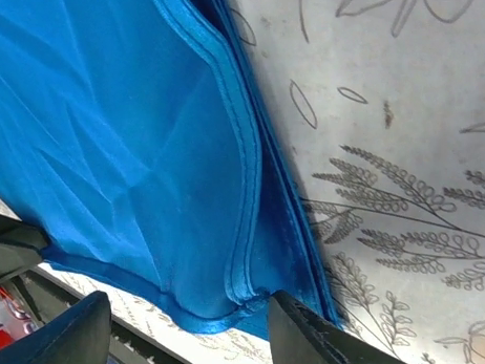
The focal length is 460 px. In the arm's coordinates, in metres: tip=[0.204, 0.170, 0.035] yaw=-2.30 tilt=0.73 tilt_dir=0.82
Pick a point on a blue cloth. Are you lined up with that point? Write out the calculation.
Blue cloth: at (83, 82)
Where the gripper would land if lowered vertically: (230, 259)
Offset right in the image ≈ -0.074 m
Offset up in the image ≈ 0.038 m
Image right, in the arm's axes = (cos(yaw), sin(yaw)) = (cos(-2.30), sin(-2.30)) = (-0.666, -0.746)
Image up, in the arm's axes = (-sin(yaw), cos(yaw)) = (0.746, -0.666)
Move = offset right · image right + offset up · image up = -0.074 · (-0.666, -0.746) + 0.038 · (0.746, -0.666) = (0.078, 0.030) m
New position = tip + move = (0.204, 0.170) + (0.078, 0.030) = (0.282, 0.200) m
Distance to move = √(0.078² + 0.030²) = 0.084 m
Lined up (within 0.02 m)? 0.084 ≥ 0.02, so no
